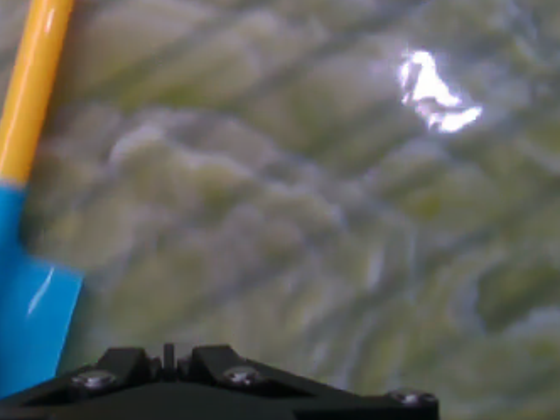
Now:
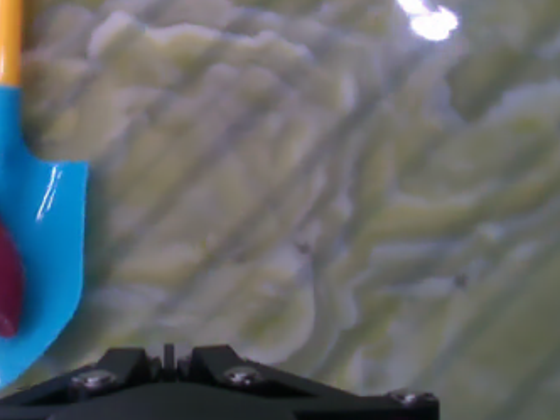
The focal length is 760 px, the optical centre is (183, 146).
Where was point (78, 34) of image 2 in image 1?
[103, 136]
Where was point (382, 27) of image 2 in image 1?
[424, 212]
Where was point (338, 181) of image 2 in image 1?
[339, 361]
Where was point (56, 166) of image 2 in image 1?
[51, 270]
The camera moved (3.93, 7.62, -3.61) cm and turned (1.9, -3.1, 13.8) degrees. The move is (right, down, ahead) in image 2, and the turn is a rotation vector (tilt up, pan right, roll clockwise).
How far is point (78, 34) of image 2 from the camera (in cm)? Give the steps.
Match in image 1: (103, 136)
Lens distortion: small
Without the rotation = (103, 136) rotated by (-1.9, 3.1, -13.8) degrees = (147, 175)
Disparity in y = 175 - 34 = 141 px
Pixels from centre = 175 - 146 = 29 px
Depth = (focal length * move down - pixels from centre * move ahead) / disparity = (760 * 7.62 - 29 * (-3.61)) / 141 = (5791.2 - (-104.69)) / 141 = 5895.89 / 141 = 41.8 cm
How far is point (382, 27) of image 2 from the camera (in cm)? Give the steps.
Match in image 1: (424, 212)
Lens distortion: small
Without the rotation = (424, 212) rotated by (-1.9, 3.1, -13.8) degrees = (482, 173)
Disparity in y = 173 - 27 = 146 px
Pixels from centre = 173 - 146 = 27 px
Depth = (focal length * move down - pixels from centre * move ahead) / disparity = (760 * 7.62 - 27 * (-3.61)) / 146 = (5791.2 - (-97.47)) / 146 = 5888.67 / 146 = 40.3 cm
